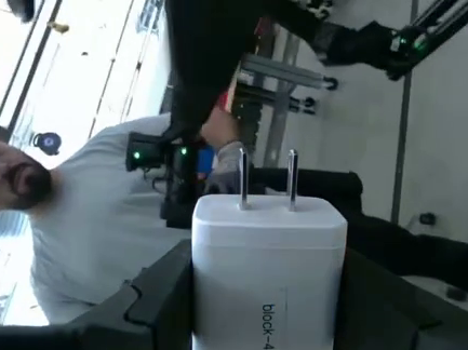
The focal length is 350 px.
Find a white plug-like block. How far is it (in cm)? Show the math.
Position in the image: (267, 238)
Edge pixels: (194, 263), (342, 263)
Size in pixels = 342 - 194 = 148 px
Actual size ≈ 3.7 cm
Depth = focal length · actual size / size in pixels = 350 · 3.7 / 148 = 8.8 cm
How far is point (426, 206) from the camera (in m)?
1.75
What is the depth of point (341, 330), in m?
0.09
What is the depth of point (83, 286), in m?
0.64
